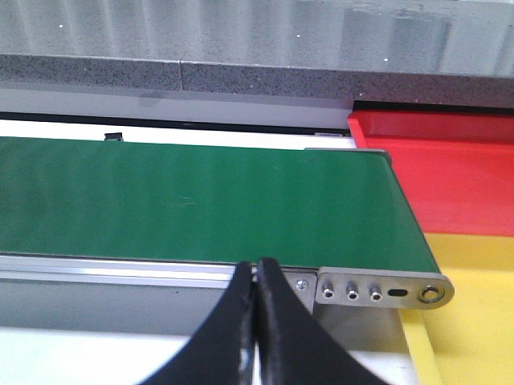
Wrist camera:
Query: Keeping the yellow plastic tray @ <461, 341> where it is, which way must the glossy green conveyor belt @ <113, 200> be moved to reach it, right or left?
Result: right
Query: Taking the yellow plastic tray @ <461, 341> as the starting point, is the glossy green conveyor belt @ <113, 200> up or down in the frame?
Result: up
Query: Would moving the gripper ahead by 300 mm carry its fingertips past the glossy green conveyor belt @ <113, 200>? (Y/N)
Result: Y
